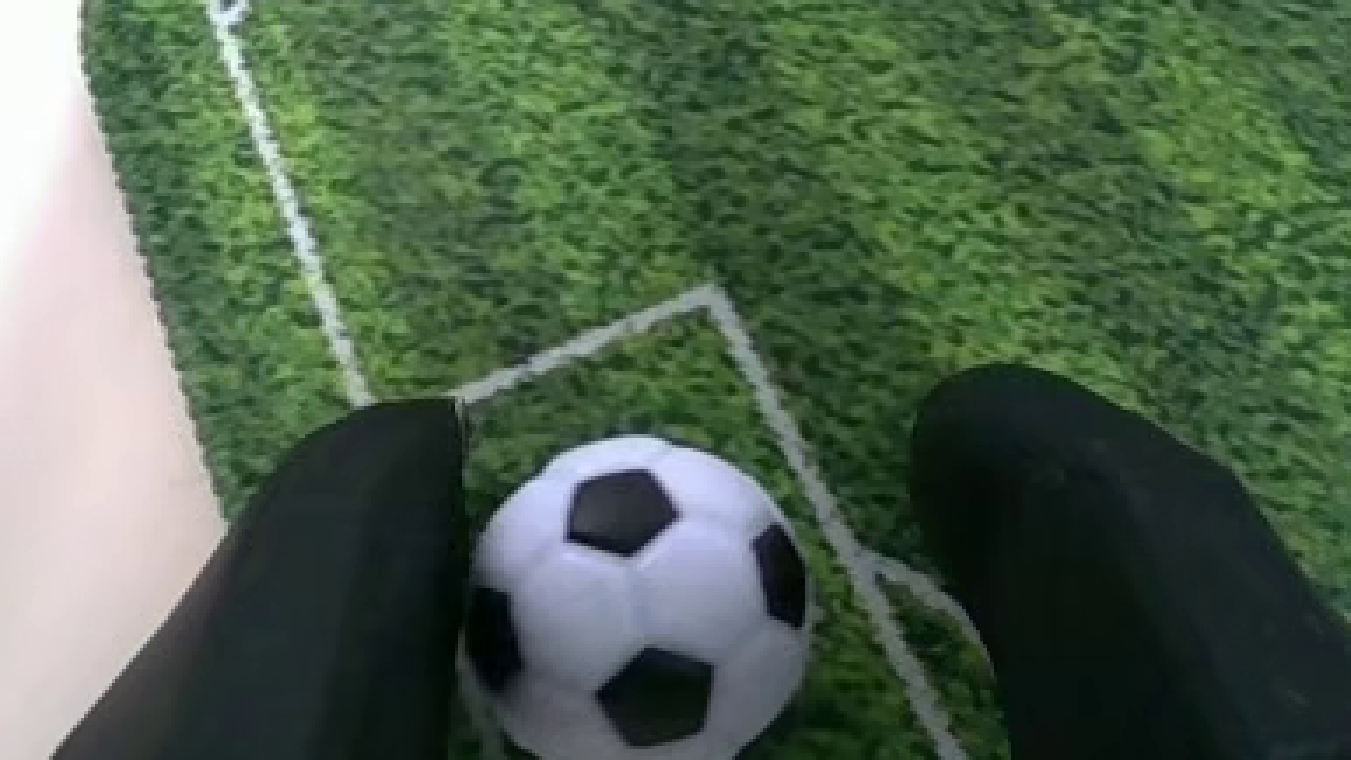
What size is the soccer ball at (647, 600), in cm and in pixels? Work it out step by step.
True span: about 2.2 cm
Endpoints: (511, 738), (760, 488)
Span in the image = sqrt((760 - 511)^2 + (738 - 488)^2) = 353 px
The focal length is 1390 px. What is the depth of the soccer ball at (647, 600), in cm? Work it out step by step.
Depth = focal length * true span / span in the image = 1390 * 2.2 / 353 = 8.7 cm
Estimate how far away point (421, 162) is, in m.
0.117
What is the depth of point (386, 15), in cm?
12.3
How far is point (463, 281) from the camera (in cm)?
11.3
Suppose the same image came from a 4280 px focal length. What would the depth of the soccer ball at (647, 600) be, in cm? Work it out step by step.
Depth = focal length * true span / span in the image = 4280 * 2.2 / 353 = 26.7 cm
